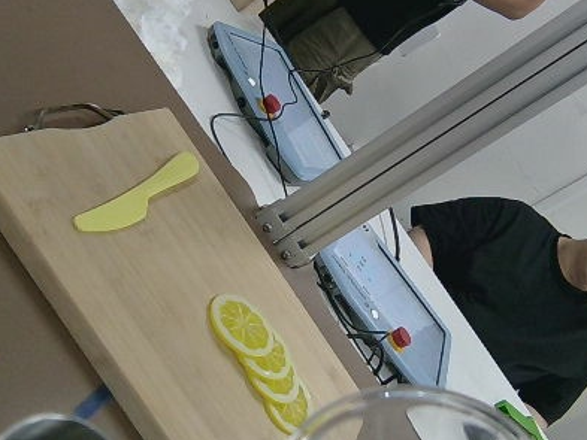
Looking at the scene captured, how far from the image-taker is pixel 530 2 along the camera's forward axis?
5.318 feet

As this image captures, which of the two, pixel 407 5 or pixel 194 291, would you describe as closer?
pixel 194 291

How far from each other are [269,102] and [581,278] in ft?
3.022

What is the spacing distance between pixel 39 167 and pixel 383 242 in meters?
0.868

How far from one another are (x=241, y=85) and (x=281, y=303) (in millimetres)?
518

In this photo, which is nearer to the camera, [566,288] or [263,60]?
[263,60]

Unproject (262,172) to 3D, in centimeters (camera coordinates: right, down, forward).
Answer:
(-4.5, -6.9, 99.9)

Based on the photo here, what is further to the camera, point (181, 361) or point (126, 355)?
point (181, 361)

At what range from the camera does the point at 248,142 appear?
1017 mm

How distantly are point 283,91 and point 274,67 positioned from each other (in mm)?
58

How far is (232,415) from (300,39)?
126.0 centimetres

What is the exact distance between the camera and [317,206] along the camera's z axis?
65.8cm

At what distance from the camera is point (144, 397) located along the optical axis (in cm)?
43.0

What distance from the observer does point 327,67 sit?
5.381ft

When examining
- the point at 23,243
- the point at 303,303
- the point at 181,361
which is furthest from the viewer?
the point at 303,303

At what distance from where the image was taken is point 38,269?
1.407ft

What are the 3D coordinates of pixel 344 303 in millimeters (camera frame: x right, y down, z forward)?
(72, 118, 970)

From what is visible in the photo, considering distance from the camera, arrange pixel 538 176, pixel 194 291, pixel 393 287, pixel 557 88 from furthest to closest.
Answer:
pixel 538 176
pixel 393 287
pixel 557 88
pixel 194 291

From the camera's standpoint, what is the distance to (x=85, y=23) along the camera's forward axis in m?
0.640

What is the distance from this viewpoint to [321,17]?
1590mm

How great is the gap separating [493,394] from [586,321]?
1.399ft

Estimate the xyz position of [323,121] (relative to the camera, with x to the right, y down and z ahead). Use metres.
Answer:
(0.054, -0.176, 1.230)

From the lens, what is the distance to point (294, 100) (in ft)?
3.852
